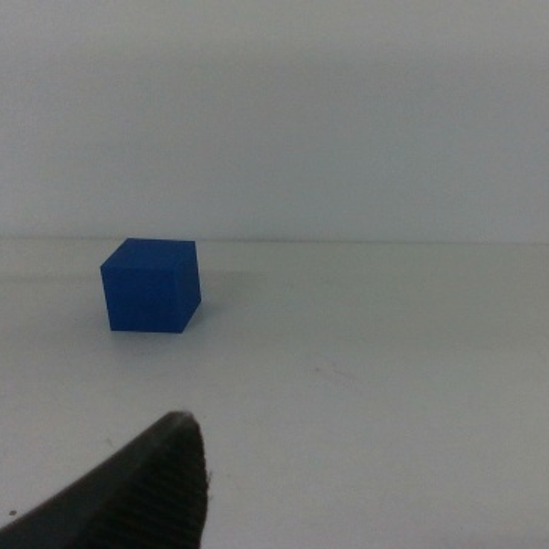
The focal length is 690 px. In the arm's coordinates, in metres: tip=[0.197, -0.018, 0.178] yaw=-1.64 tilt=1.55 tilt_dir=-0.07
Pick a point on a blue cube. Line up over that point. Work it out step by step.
Blue cube: at (153, 285)
Spot straight below the gripper: below the picture
Gap right in the picture ≈ -0.162 m
Gap up in the picture ≈ 0.346 m
Picture right, in the arm's axes = (cos(yaw), sin(yaw)) = (cos(-1.64), sin(-1.64)) = (-0.069, -0.998)
Picture up, in the arm's axes = (-sin(yaw), cos(yaw)) = (0.998, -0.069)
Move = gap right × picture right + gap up × picture up = -0.162 × (-0.069, -0.998) + 0.346 × (0.998, -0.069) = (0.356, 0.138) m
Target = tip + move = (0.197, -0.018) + (0.356, 0.138) = (0.553, 0.120) m
Length of the move = √(0.356² + 0.138²) = 0.382 m
Lined up already (within 0.02 m)? 0.382 ≥ 0.02, so no
